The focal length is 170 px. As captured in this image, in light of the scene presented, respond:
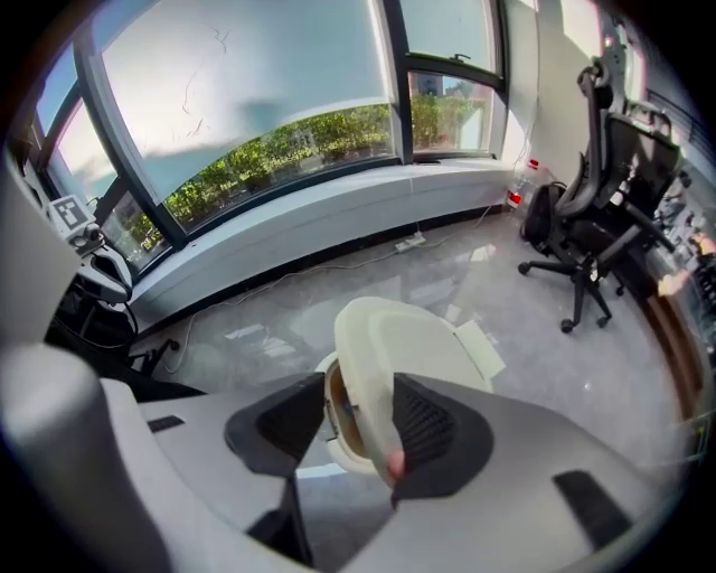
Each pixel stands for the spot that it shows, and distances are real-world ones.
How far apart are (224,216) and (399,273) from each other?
3.738ft

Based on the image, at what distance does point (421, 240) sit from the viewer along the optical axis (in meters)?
0.958

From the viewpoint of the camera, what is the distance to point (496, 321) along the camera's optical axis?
619 millimetres

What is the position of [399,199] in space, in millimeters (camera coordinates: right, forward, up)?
(217, 847, 486)

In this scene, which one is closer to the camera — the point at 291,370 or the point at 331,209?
the point at 291,370

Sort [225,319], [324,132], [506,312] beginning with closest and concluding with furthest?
[506,312]
[324,132]
[225,319]

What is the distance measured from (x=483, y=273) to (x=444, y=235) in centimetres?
36.4

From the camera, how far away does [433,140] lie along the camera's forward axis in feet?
3.059

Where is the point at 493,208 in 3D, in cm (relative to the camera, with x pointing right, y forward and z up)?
(103.5, 103.1, 61.9)

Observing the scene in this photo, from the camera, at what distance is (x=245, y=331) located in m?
0.816

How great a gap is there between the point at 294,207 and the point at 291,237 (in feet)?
0.541

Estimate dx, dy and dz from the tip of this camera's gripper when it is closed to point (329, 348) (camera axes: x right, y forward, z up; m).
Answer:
(-0.125, 0.588, -0.205)

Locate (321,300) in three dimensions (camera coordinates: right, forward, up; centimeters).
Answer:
(-20.0, 85.9, -6.2)

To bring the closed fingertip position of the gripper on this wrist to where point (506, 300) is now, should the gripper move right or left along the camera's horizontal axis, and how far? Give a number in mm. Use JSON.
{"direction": "right", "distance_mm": 711}

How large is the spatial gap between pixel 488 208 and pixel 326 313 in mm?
1356

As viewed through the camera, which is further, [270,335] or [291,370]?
[270,335]

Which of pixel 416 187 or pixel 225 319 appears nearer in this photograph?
pixel 416 187

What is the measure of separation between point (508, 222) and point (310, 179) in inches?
57.52

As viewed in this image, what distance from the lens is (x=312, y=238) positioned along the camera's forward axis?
88.7 centimetres

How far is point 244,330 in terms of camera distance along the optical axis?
0.823 meters

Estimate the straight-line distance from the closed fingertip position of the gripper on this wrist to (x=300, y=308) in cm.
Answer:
80.7

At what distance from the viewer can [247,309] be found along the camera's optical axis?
2.992ft

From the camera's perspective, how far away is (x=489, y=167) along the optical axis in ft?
2.724

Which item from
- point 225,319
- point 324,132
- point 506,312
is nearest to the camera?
point 506,312

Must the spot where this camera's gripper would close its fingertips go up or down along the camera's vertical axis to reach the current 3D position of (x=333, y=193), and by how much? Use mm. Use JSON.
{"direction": "up", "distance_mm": 531}

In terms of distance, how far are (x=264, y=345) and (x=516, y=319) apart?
3.950ft

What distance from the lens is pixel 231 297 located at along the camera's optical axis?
100.4 centimetres
